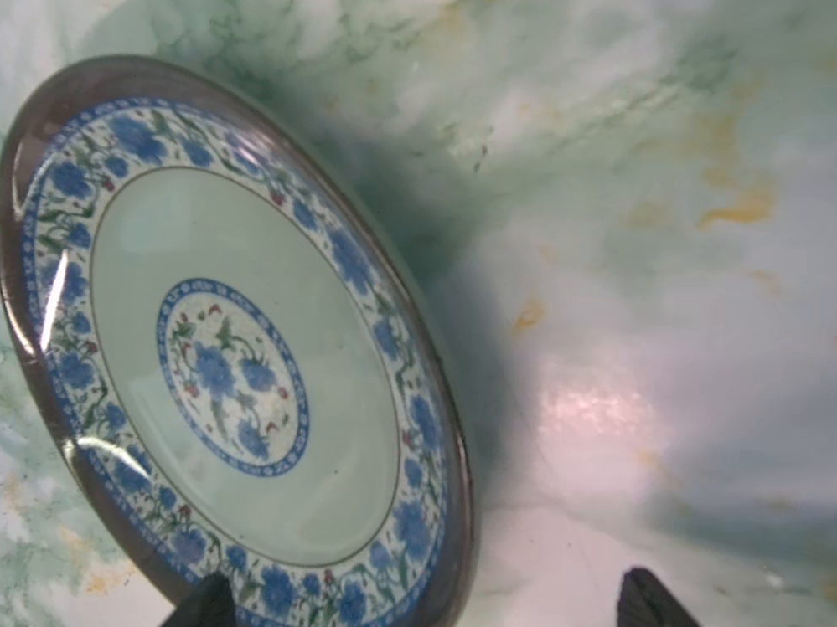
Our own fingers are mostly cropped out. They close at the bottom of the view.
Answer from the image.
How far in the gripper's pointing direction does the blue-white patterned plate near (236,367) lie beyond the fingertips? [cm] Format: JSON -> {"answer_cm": 5.5}
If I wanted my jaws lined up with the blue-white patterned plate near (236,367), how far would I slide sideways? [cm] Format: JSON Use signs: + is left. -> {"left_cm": 4.5}
